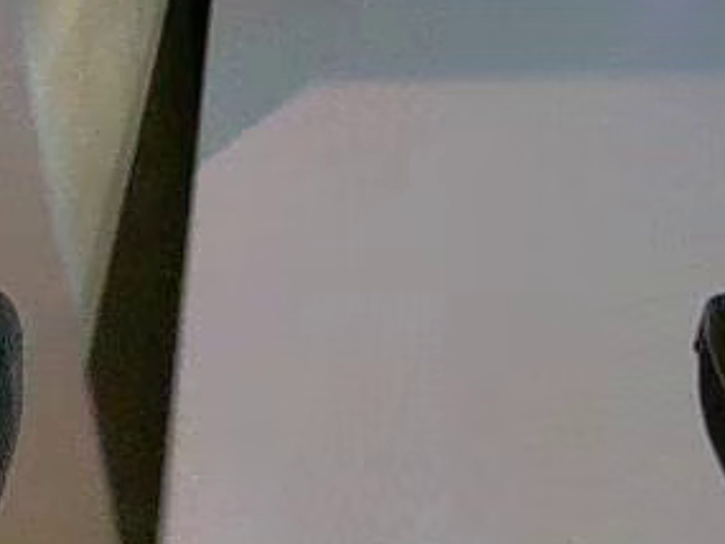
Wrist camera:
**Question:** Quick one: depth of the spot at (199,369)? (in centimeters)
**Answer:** That's 28.4cm.

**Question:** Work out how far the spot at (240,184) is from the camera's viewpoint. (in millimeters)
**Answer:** Close to 374mm.

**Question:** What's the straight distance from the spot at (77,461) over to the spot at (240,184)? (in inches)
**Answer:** Close to 4.6in.

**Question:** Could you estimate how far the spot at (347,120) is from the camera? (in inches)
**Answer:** Depth: 16.4in.

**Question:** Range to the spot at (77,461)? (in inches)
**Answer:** Somewhere near 14.4in.

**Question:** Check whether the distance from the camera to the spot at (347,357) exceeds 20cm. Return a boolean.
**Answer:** True

